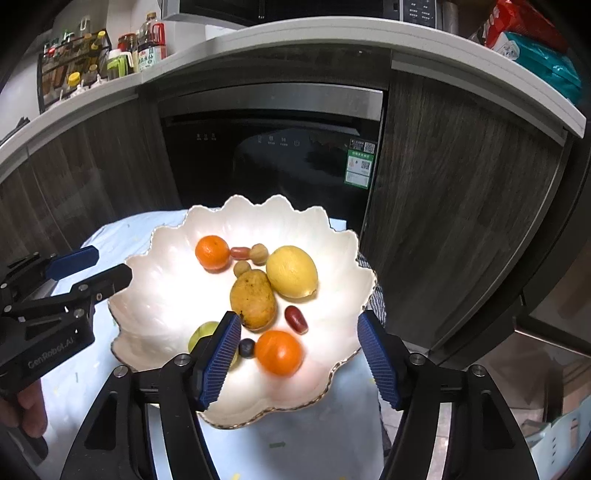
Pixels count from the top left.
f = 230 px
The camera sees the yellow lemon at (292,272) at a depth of 0.231 metres.
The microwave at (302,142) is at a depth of 0.374 metres.
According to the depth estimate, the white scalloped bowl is 0.255 metres from the camera.
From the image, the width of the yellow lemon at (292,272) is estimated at 0.050 metres.
